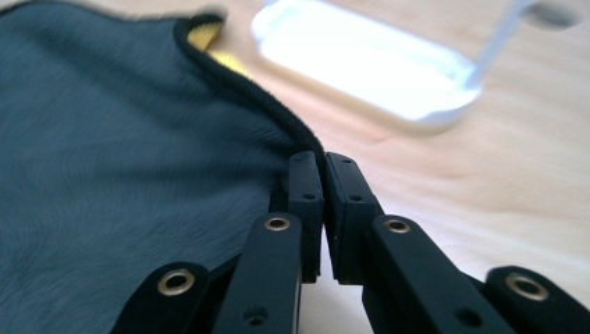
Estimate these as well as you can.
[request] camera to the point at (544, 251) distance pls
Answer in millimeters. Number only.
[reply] 164
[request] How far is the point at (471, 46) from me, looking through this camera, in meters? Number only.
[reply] 0.266
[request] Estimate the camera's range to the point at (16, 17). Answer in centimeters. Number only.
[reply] 23.2
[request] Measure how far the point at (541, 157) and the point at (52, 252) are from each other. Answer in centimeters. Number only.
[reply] 29.5
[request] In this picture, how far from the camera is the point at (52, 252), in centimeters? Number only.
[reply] 15.0
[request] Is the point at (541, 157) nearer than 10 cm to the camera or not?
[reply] no
